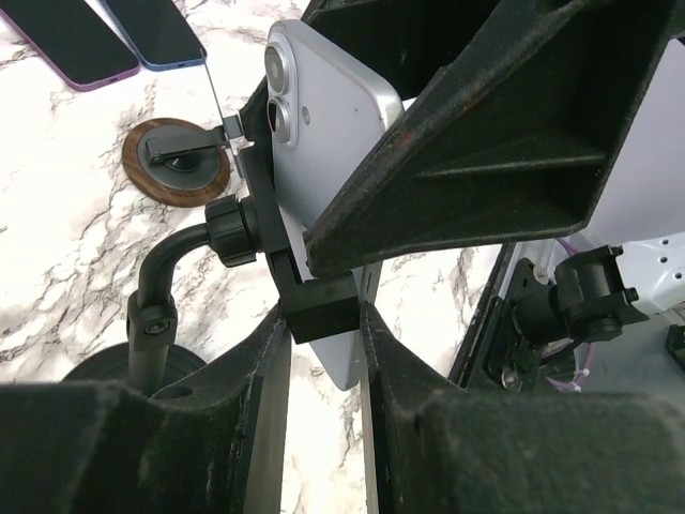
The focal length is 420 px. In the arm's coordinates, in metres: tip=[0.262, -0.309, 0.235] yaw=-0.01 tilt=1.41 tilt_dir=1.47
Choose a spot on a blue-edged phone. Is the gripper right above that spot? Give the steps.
Blue-edged phone: pixel (153, 26)
Where the gripper would land: (327, 314)
Offset right in the image ~ -0.114 m
Offset up in the image ~ 0.365 m
Image right, in the arm's axes = (cos(yaw), sin(yaw)) = (cos(-0.01), sin(-0.01)) = (1.000, -0.010)
Image up, in the arm's axes = (-sin(yaw), cos(yaw)) = (0.010, 1.000)
Move = offset right * image right + offset up * image up = -0.114 * (1.000, -0.010) + 0.365 * (0.010, 1.000) = (-0.110, 0.366) m
Target = tip + move = (0.262, -0.309) + (-0.110, 0.366) = (0.152, 0.057) m
Distance to move = sqrt((-0.110)**2 + 0.366**2) = 0.382 m
Lined up (within 0.02 m)? 0.382 >= 0.02, so no
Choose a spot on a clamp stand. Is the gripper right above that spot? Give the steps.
Clamp stand: pixel (188, 176)
Where the gripper would land: (327, 314)
Offset right in the image ~ -0.047 m
Offset up in the image ~ 0.196 m
Image right, in the arm's axes = (cos(yaw), sin(yaw)) = (cos(-0.01), sin(-0.01)) = (1.000, -0.010)
Image up, in the arm's axes = (-sin(yaw), cos(yaw)) = (0.010, 1.000)
Move = offset right * image right + offset up * image up = -0.047 * (1.000, -0.010) + 0.196 * (0.010, 1.000) = (-0.045, 0.196) m
Target = tip + move = (0.262, -0.309) + (-0.045, 0.196) = (0.217, -0.113) m
Distance to move = sqrt((-0.045)**2 + 0.196**2) = 0.201 m
Lined up (within 0.02 m)? 0.201 >= 0.02, so no
